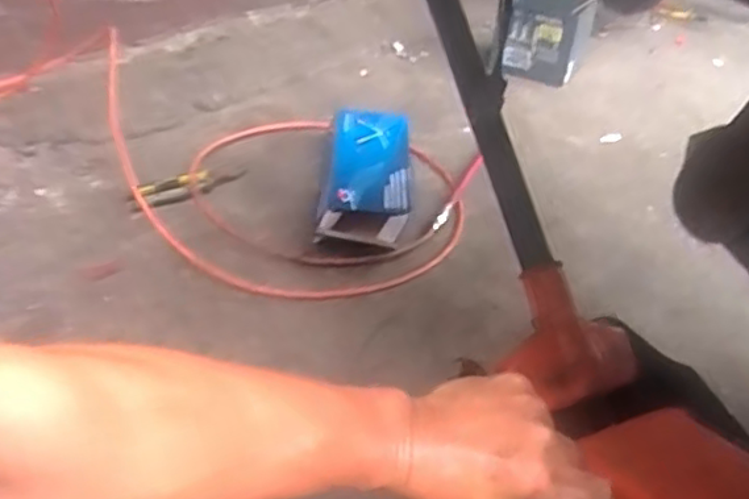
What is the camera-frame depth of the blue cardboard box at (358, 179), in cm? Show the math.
Opposite edges: (364, 110), (365, 245)
Real size across the line of sight ≈ 21.5 cm
Size in the image = sqrt((365 - 364)^2 + (245 - 110)^2) = 135 px
Focal length ≈ 750 px
Distance from the camera = focal length * real size / size in the image = 750 * 21.5 / 135 = 119.4 cm
